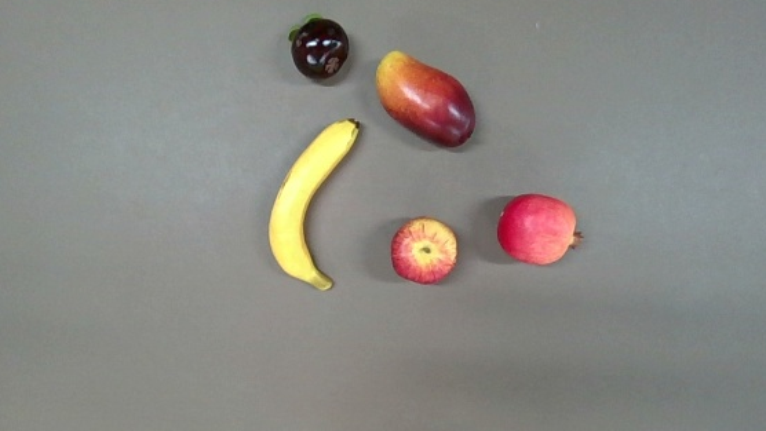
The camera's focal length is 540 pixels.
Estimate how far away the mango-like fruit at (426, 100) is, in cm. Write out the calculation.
Physical span ≈ 11.5 cm
Endpoints: (376, 76), (475, 125)
Apparent span = √((475 - 376)² + (125 - 76)²) = 110 px
Distance = focal length · physical span / apparent span = 540 · 11.5 / 110 = 56.5 cm
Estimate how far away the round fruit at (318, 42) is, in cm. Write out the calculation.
Physical span ≈ 6.1 cm
Endpoints: (318, 17), (318, 79)
Apparent span = 79 - 17 = 62 px
Distance = focal length · physical span / apparent span = 540 · 6.1 / 62 = 53.1 cm
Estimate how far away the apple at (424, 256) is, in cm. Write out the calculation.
Physical span ≈ 7.1 cm
Endpoints: (424, 216), (424, 284)
Apparent span = 284 - 216 = 68 px
Distance = focal length · physical span / apparent span = 540 · 7.1 / 68 = 56.4 cm
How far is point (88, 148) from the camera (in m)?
0.627
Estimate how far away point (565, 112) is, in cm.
58.8
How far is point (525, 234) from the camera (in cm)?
54.6
